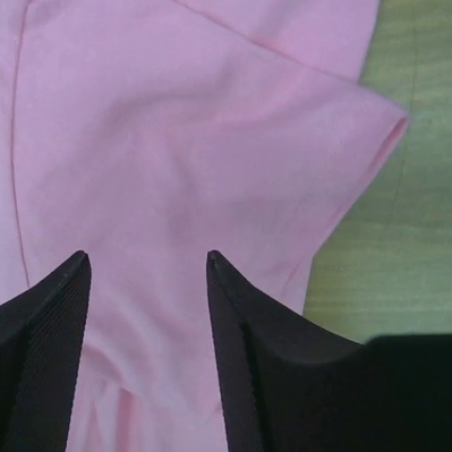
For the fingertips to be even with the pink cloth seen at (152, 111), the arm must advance 9 cm.
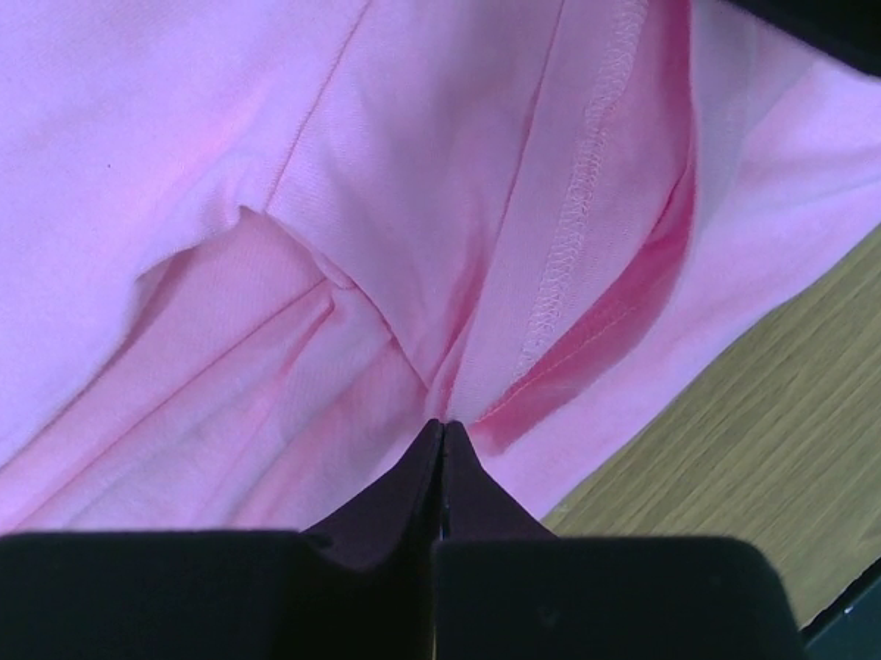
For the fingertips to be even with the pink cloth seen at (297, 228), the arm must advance 2 cm.
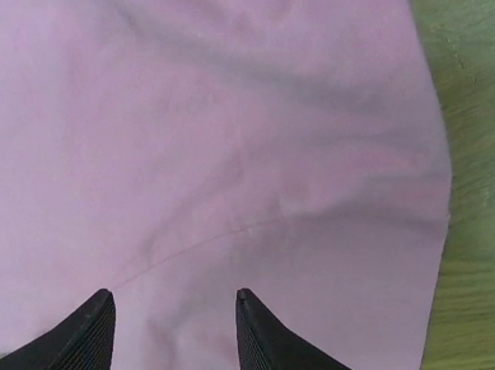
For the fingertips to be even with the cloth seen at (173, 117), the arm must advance 8 cm.
